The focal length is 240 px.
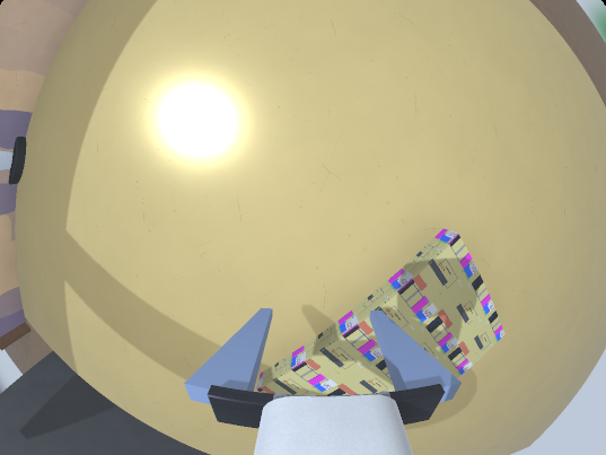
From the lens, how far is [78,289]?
0.191 metres

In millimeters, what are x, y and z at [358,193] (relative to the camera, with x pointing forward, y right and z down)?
(173, 41, -25)

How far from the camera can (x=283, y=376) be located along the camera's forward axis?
0.573 ft

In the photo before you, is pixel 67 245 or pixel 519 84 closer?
pixel 519 84

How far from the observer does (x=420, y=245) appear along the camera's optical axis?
0.179m

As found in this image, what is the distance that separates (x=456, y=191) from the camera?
17.1 centimetres

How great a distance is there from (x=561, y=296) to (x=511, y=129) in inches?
10.66

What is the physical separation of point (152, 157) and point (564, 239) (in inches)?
19.15

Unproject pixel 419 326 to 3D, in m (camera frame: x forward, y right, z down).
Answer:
(0.166, 0.096, 0.081)

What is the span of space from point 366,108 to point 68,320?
1.469 feet

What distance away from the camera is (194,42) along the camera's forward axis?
151 millimetres

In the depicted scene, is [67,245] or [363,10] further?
[67,245]

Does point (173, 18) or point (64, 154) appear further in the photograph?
point (64, 154)

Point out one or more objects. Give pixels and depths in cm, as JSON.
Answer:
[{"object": "book", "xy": [420, 305], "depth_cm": 16.3}]

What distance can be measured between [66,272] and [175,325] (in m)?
0.181

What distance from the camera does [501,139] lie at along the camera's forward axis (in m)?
0.162

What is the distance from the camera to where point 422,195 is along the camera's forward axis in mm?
172

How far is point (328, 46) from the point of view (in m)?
0.153
